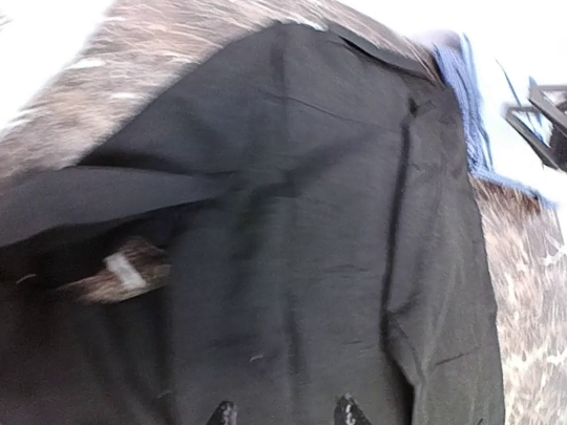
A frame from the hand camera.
<question>which one closer to camera, the spot at (76, 255) or the spot at (269, 388)? Reply in plain English.</question>
<answer>Looking at the spot at (76, 255) and the spot at (269, 388), what sits nearer the lens is the spot at (76, 255).</answer>
<question>which one closer to camera, the spot at (511, 28) or the spot at (356, 297)? Reply in plain English.</question>
<answer>Looking at the spot at (511, 28) and the spot at (356, 297), what sits nearer the lens is the spot at (356, 297).</answer>
<question>which one closer to camera, the spot at (292, 301) or the spot at (213, 391)? Reply in plain English.</question>
<answer>Looking at the spot at (292, 301) and the spot at (213, 391), what sits nearer the lens is the spot at (213, 391).</answer>
<question>i need the depth for the spot at (422, 411)
Reply in plain English.</question>
<answer>In camera coordinates, the spot at (422, 411) has a depth of 25.1 centimeters.</answer>
<question>Estimate how far the spot at (511, 28) lies from the spot at (356, 297) in the physical scene. Reply in plain English.</question>
<answer>Between the spot at (356, 297) and the spot at (511, 28), the distance is 54.9 centimeters.</answer>
<question>Q: distance between the spot at (292, 301) and the spot at (213, 391)? Reply in plain English.</question>
<answer>The actual distance between the spot at (292, 301) and the spot at (213, 391) is close to 7.8 centimeters.</answer>
<question>Estimate how far the spot at (422, 411) lies from the spot at (76, 255) in the physical scene. Reply in plain English.</question>
<answer>distance from the spot at (76, 255) to the spot at (422, 411) is roughly 27.9 centimeters</answer>
